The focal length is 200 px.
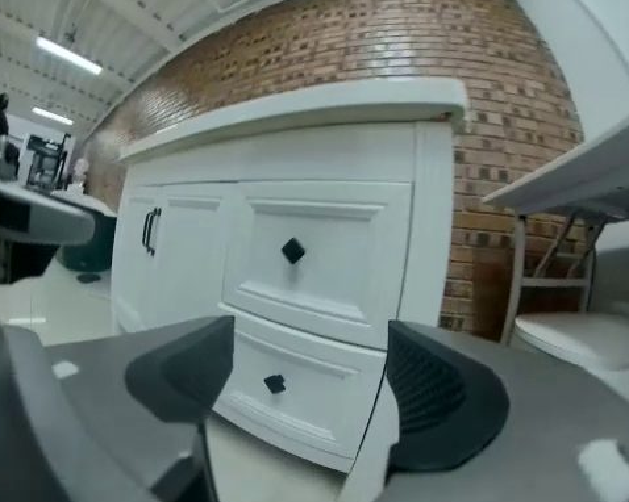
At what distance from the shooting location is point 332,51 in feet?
2.28

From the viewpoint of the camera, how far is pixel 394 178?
0.769 ft

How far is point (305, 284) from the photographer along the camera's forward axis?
0.29 m

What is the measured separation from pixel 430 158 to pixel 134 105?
3764 millimetres

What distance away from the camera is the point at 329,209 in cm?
26.7

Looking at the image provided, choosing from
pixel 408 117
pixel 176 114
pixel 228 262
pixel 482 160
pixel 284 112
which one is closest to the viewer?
pixel 408 117

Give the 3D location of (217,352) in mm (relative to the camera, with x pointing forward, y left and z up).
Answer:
(75, 40, -44)

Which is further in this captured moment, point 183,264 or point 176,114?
point 176,114

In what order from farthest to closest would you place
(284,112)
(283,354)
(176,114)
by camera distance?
(176,114)
(283,354)
(284,112)

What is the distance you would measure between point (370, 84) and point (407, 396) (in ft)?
1.02

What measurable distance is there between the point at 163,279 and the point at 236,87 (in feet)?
3.95

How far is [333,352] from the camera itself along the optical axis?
0.26 m

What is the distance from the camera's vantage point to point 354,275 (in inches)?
10.18

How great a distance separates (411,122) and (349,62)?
2.689 feet

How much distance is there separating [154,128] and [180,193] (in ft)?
6.22

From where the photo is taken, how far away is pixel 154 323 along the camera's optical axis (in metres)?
0.45

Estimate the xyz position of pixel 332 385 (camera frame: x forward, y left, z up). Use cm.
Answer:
(26.6, -2.7, -19.7)

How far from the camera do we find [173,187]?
41.6cm

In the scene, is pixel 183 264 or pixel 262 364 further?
pixel 183 264

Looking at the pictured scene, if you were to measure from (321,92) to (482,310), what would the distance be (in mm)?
778

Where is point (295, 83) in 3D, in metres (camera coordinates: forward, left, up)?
(0.773, 0.088, 0.824)

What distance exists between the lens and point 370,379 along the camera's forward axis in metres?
0.25

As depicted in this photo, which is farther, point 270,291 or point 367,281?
point 270,291
